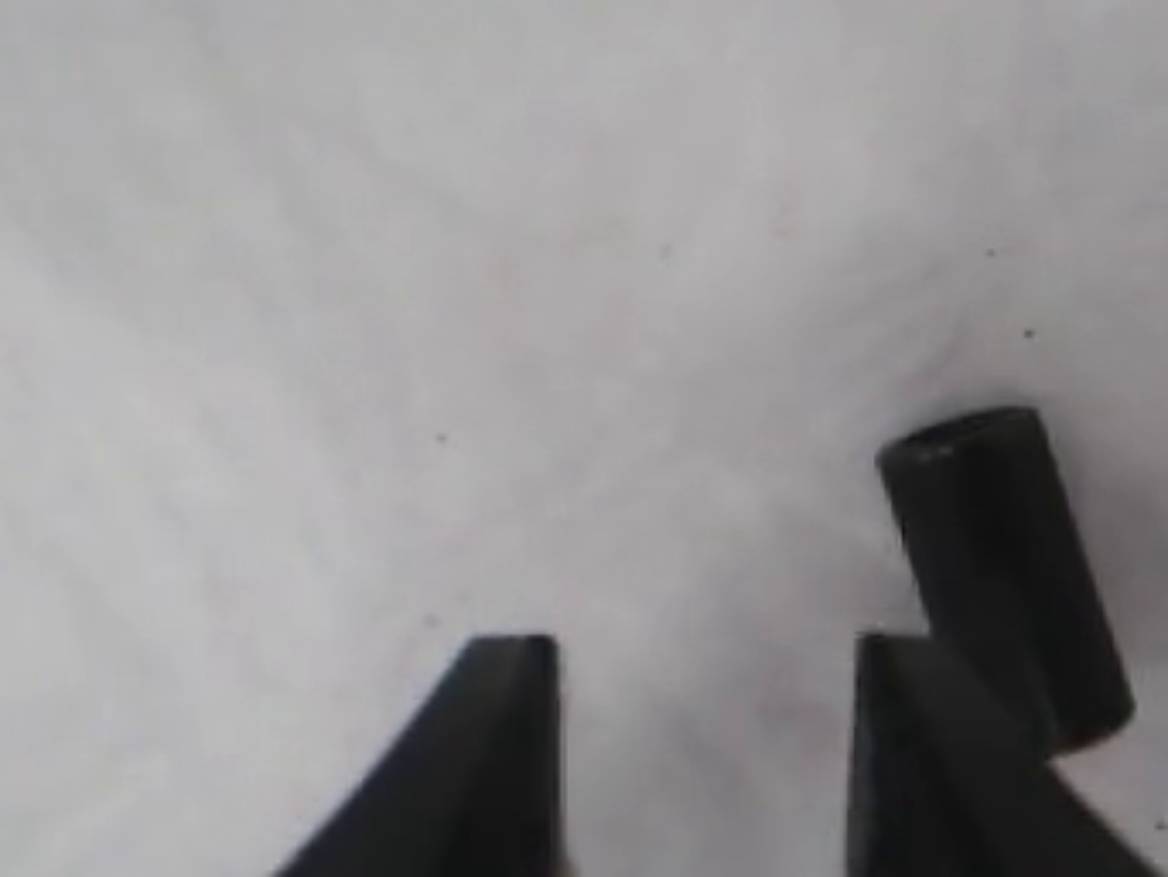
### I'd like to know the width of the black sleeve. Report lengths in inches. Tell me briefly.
Best guess: 0.7in.

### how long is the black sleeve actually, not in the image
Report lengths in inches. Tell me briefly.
Probably 1.4in.

